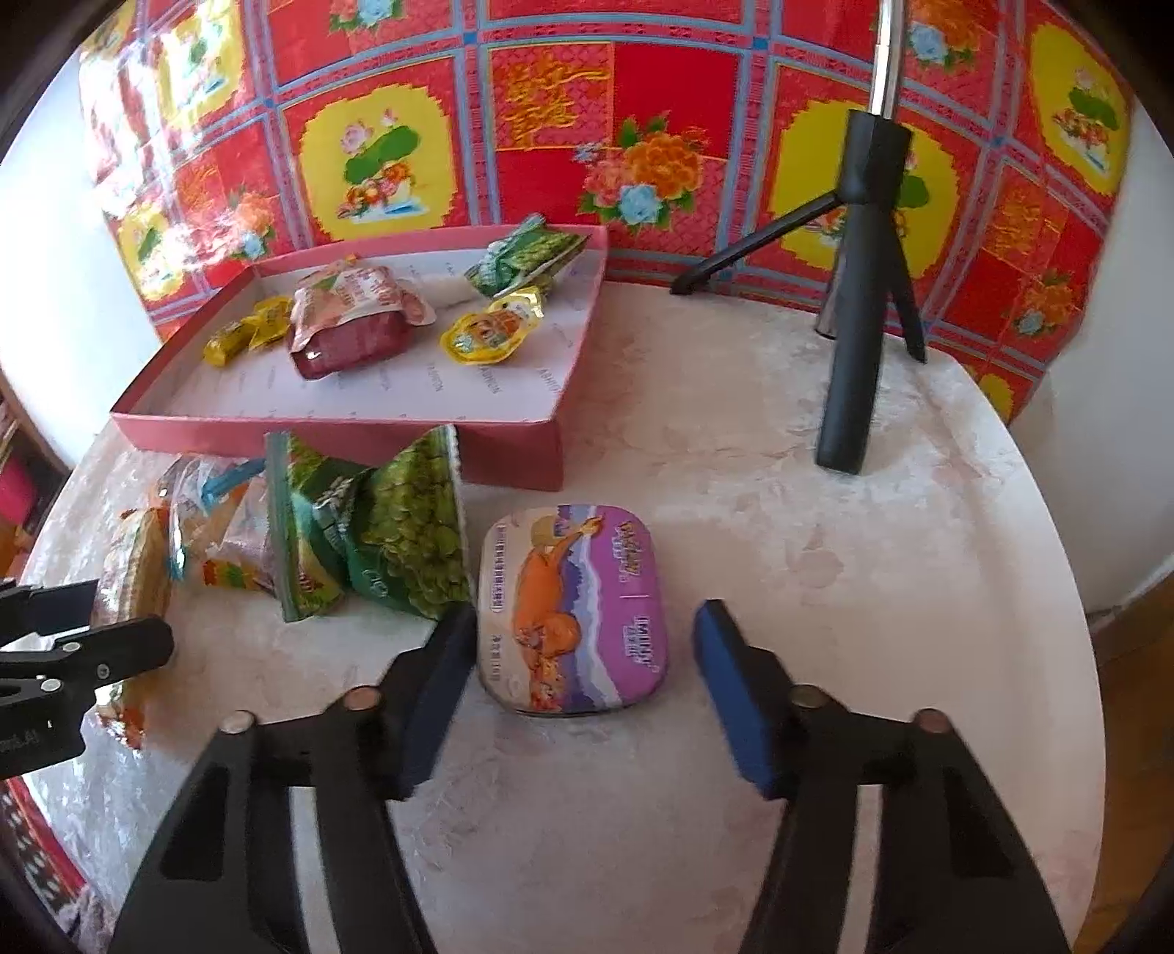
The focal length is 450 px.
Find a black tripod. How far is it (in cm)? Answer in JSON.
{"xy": [859, 309], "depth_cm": 14.4}
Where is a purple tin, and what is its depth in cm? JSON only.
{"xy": [573, 610], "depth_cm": 11.0}
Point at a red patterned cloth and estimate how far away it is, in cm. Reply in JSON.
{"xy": [588, 111], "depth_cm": 17.3}
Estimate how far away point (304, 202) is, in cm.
21.6
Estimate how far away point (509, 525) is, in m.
0.127
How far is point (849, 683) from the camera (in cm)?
11.0
